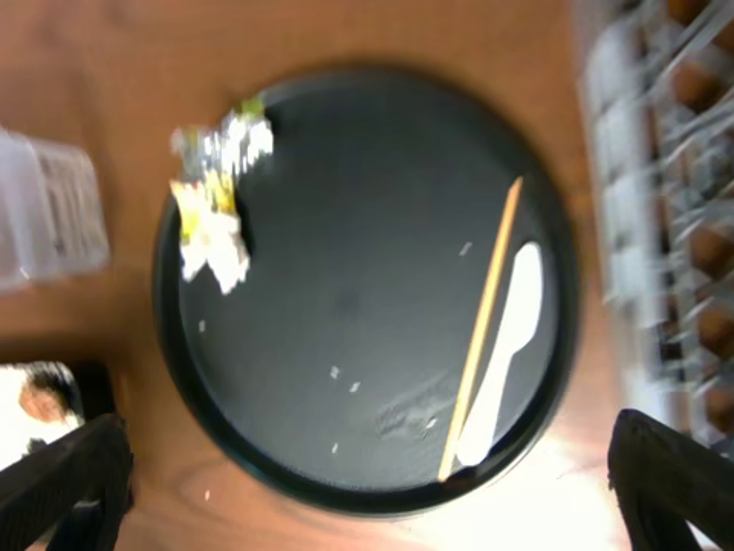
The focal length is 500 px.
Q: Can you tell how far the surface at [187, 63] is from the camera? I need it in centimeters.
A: 44 cm
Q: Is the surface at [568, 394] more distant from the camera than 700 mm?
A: no
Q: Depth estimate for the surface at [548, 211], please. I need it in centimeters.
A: 35 cm
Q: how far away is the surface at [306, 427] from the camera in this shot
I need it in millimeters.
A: 438 mm
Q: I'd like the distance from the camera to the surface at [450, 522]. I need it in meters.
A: 0.41 m
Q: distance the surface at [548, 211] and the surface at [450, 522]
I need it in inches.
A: 10 in
